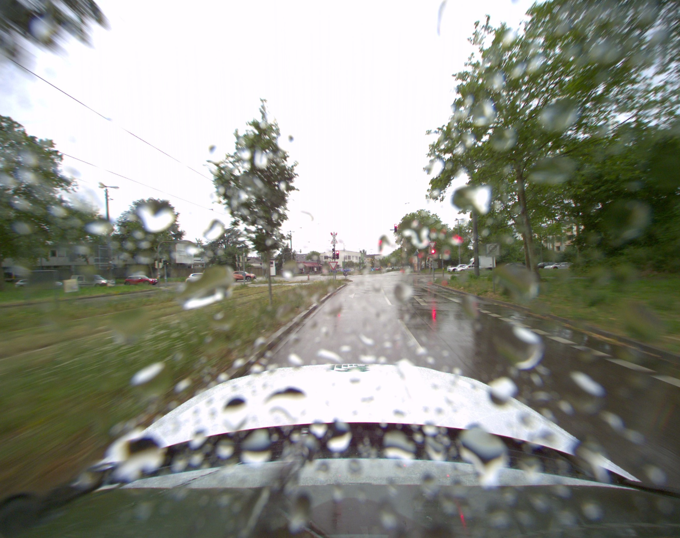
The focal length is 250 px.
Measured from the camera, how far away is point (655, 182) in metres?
14.5

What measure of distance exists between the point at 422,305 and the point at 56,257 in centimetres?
8192

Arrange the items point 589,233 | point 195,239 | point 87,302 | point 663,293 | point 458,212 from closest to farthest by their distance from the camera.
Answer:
point 663,293, point 87,302, point 589,233, point 458,212, point 195,239

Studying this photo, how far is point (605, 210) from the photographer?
19.1m

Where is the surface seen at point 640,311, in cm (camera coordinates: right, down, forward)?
(720, 106, 620)

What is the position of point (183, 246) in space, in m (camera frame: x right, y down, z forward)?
(-40.27, -5.25, 63.59)

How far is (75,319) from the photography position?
8.67 meters

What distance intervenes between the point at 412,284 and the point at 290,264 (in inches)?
1982

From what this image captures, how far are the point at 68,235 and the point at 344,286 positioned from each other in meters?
30.9

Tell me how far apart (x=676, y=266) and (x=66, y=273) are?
91352mm

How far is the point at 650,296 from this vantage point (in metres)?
7.41

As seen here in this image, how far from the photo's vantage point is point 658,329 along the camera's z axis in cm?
509

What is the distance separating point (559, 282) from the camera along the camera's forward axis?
480 inches

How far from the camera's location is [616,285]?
9850mm

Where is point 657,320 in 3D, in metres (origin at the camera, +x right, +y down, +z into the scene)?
(6.56, 1.08, 5.33)

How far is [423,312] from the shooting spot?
8.64 meters

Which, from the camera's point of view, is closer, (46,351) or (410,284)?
(46,351)

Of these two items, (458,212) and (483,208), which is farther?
(458,212)

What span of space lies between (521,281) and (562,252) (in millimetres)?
69606

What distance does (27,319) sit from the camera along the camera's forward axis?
841 cm

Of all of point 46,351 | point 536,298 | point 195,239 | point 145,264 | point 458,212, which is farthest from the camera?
point 145,264

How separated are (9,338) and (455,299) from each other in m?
14.9

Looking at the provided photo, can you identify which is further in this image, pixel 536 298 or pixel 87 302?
pixel 87 302
